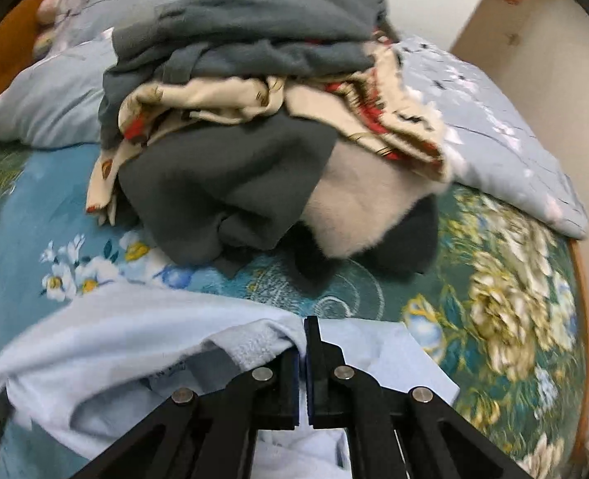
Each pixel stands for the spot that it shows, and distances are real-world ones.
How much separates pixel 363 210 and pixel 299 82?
118mm

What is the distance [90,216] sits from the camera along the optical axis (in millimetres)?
248

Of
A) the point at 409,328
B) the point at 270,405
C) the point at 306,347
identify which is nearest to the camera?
the point at 270,405

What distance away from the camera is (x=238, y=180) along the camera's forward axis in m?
0.182

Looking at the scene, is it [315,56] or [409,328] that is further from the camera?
[409,328]

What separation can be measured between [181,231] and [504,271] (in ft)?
1.564

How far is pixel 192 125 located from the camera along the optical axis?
17.2 centimetres

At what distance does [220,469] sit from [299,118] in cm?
20.2

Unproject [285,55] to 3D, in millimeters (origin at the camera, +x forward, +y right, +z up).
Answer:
(158, -7, 142)

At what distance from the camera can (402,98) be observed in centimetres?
21.6

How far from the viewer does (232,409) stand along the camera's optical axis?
5.9 cm

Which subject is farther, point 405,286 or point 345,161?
point 405,286

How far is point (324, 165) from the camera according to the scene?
0.600 ft

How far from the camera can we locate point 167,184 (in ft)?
0.568

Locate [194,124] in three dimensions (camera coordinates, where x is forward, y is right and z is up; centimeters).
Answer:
(17.2, -7.7, 9.0)

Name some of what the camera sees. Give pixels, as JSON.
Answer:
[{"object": "wall", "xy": [563, 111]}]

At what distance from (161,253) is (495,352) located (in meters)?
0.460

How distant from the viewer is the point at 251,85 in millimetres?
163
